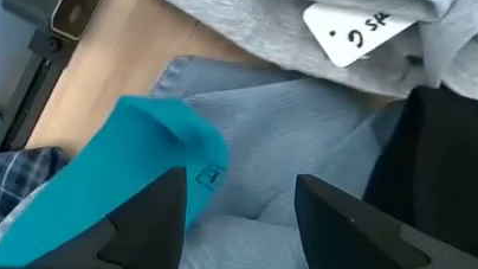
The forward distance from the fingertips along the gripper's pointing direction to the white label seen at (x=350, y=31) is 9 centimeters.
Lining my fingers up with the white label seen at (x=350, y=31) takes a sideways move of 6 centimeters right.
